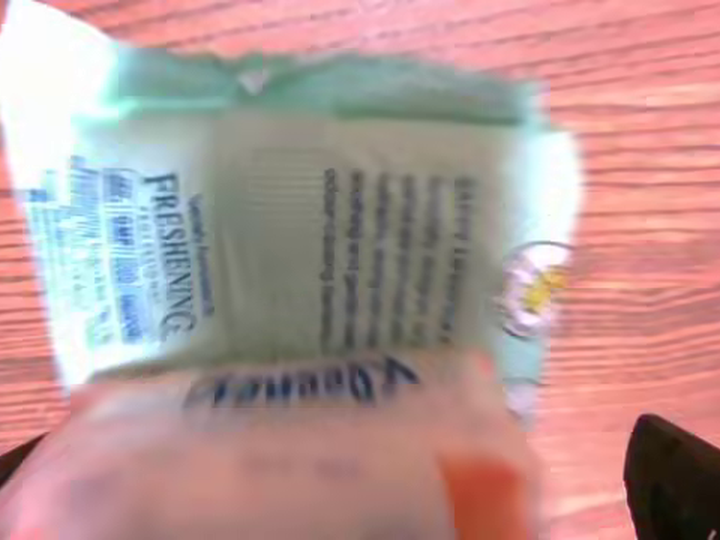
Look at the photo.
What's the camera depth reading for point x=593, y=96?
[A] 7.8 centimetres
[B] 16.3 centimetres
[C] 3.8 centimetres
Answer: B
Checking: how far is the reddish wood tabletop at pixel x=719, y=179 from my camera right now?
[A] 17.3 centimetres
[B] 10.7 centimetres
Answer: A
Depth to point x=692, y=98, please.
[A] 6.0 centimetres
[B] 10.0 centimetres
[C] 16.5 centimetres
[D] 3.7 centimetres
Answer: C
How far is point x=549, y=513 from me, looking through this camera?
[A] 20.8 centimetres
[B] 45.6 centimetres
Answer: A
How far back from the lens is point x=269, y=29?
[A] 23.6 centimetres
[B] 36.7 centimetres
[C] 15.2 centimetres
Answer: C
